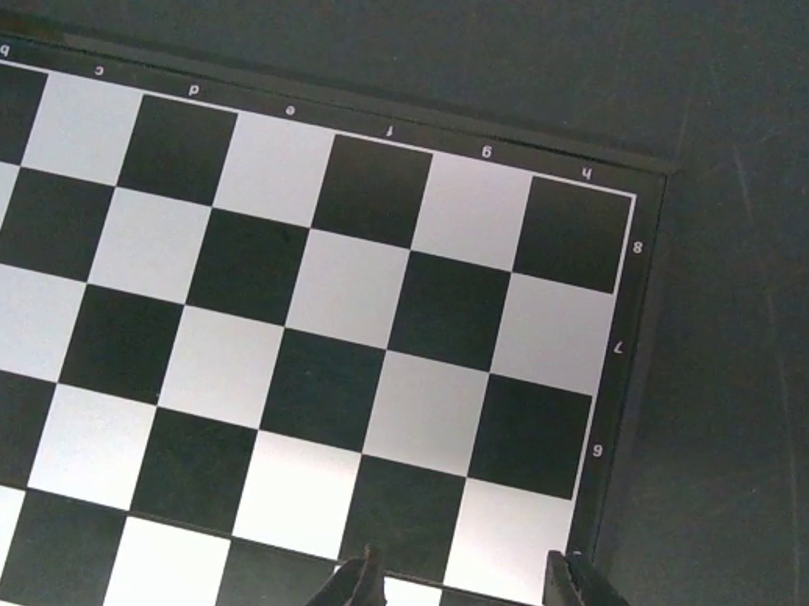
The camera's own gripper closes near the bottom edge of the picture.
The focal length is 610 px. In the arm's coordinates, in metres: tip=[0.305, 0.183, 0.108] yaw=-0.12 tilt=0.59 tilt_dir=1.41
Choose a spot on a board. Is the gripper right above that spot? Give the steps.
Board: at (275, 331)
Where the gripper would land: (456, 529)
Error right in the image ≈ -0.054 m
Error up in the image ≈ 0.058 m
Image right, in the arm's axes = (cos(yaw), sin(yaw)) = (cos(-0.12), sin(-0.12)) = (0.993, -0.120)
Image up, in the arm's axes = (-sin(yaw), cos(yaw)) = (0.120, 0.993)
Move = error right × image right + error up × image up = -0.054 × (0.993, -0.120) + 0.058 × (0.120, 0.993) = (-0.047, 0.064) m
Goal = tip + move = (0.305, 0.183) + (-0.047, 0.064) = (0.258, 0.247) m
Length of the move = √((-0.047)² + 0.064²) = 0.079 m
Lined up (within 0.02 m)? 0.079 ≥ 0.02, so no
